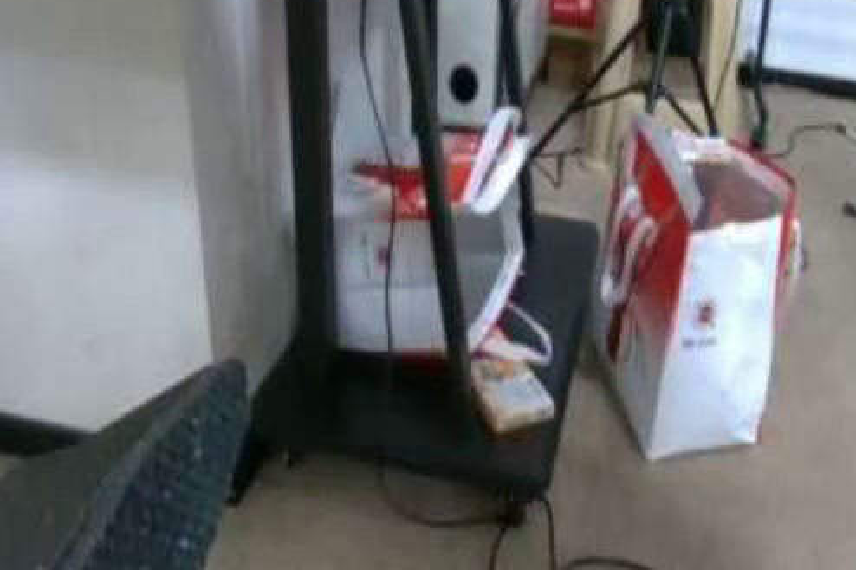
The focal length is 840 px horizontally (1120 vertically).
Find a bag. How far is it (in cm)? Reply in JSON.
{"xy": [700, 250], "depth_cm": 115.4}
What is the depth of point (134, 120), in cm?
95.9
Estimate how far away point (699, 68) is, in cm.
201.7
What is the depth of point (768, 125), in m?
2.527
